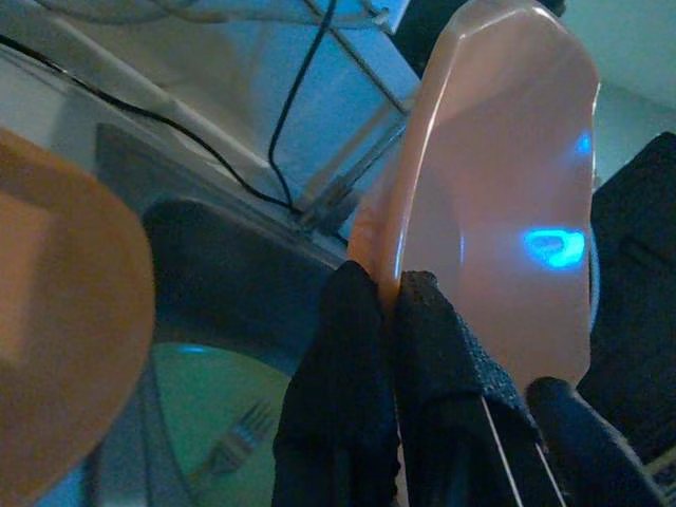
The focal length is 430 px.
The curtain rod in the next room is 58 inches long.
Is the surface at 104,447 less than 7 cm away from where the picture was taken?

no

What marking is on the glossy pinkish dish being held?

It has a bright blue patch of reflected light on its shiny, plain surface.

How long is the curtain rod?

58 inches

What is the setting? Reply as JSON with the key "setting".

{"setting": "sink"}

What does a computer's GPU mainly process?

Graphics and images

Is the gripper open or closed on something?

Closed on a pinkish dish

